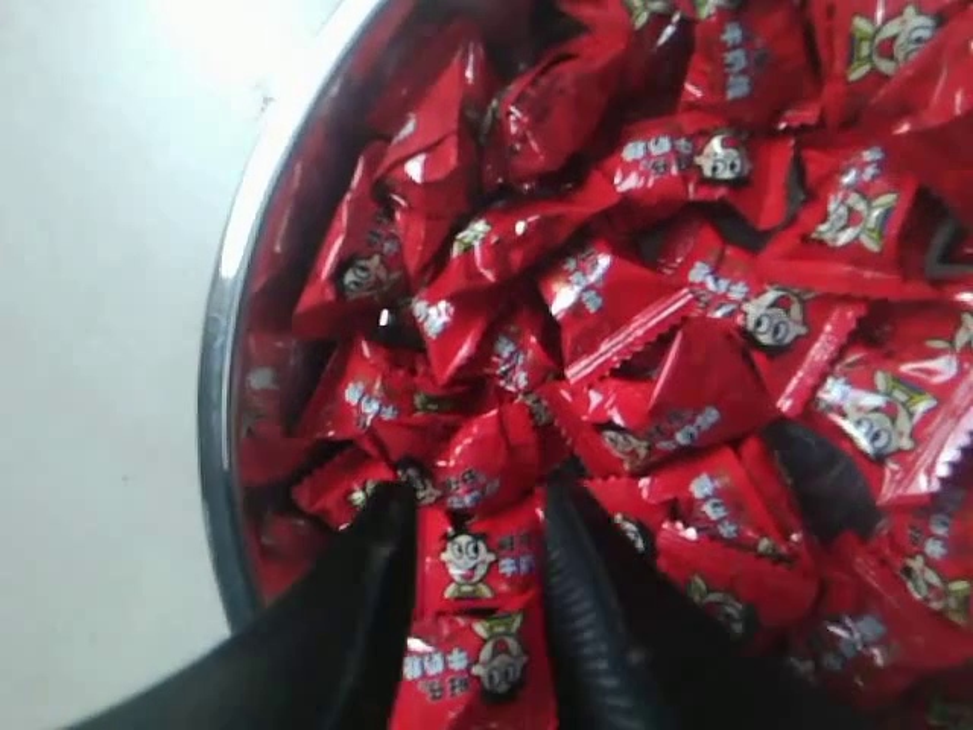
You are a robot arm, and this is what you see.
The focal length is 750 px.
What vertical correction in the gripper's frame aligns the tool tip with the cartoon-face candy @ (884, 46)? up 2.9 inches
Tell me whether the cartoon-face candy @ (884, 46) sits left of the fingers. no
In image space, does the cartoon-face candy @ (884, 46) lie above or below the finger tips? above
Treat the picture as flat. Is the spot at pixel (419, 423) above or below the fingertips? above
